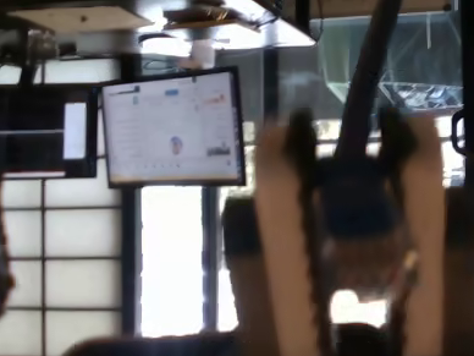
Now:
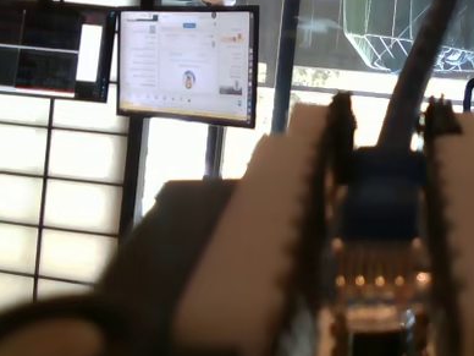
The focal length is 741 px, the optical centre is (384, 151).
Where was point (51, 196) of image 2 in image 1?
[51, 277]
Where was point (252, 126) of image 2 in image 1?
[243, 184]
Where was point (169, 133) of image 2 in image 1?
[162, 204]
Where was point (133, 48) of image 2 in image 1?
[118, 121]
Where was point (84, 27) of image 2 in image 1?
[67, 106]
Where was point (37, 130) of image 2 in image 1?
[31, 212]
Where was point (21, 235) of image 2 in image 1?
[24, 319]
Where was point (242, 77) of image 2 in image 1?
[229, 137]
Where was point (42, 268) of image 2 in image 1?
[48, 351]
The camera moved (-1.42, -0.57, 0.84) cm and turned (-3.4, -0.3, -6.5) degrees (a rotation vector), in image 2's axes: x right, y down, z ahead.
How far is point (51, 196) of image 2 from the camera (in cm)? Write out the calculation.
Same point in image 1: (51, 277)
Lens distortion: small
Without the rotation = (51, 277) rotated by (3.4, 0.3, 6.5) degrees = (48, 194)
Parallax in x = 48 − 51 = -3 px, too small to triangulate
Depth by eye ≈ 252.4 cm
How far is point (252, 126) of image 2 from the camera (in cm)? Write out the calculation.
Same point in image 1: (243, 184)
Lens distortion: small
Without the rotation = (243, 184) rotated by (3.4, 0.3, 6.5) degrees = (247, 124)
Parallax in x = 247 − 252 = -5 px, too small to triangulate
Depth by eye ≈ 199.8 cm
